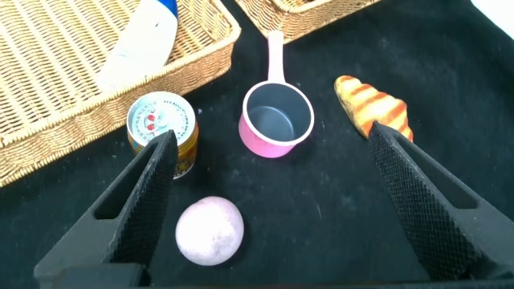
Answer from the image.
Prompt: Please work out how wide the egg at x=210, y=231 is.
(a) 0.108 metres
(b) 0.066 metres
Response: (b)

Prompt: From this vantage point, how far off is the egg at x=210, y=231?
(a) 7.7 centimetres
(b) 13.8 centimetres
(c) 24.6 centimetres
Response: (c)

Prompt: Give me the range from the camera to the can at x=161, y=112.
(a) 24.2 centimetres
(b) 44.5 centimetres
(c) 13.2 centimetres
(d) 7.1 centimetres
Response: (a)

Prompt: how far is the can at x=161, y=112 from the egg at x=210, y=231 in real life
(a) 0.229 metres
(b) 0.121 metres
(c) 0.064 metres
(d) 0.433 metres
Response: (b)

